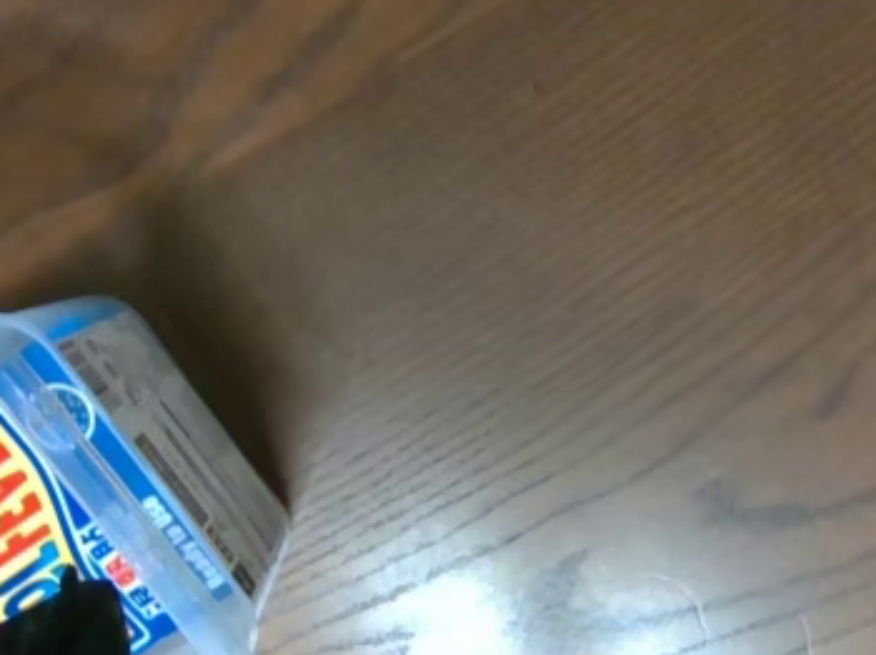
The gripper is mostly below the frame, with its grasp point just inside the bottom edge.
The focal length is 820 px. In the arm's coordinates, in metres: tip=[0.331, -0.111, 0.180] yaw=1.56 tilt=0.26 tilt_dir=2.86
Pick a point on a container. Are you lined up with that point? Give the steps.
Container: pixel (51, 381)
Spot straight below the gripper: (490, 354)
Offset right in the picture ≈ -0.110 m
Offset up in the picture ≈ 0.009 m, ignoring height (the point only appears below the landing spot because of the viewpoint)
Picture right, in the arm's axes = (cos(yaw), sin(yaw)) = (cos(1.56), sin(1.56)) = (0.011, 1.000)
Picture up, in the arm's axes = (-sin(yaw), cos(yaw)) = (-1.000, 0.011)
Move = offset right * picture right + offset up * picture up = -0.110 * (0.011, 1.000) + 0.009 * (-1.000, 0.011) = (-0.010, -0.110) m
Target = tip + move = (0.331, -0.111) + (-0.010, -0.110) = (0.321, -0.221) m
Distance to move = sqrt((-0.010)^2 + (-0.110)^2) = 0.110 m
Lined up (within 0.02 m)? 0.110 >= 0.02, so no
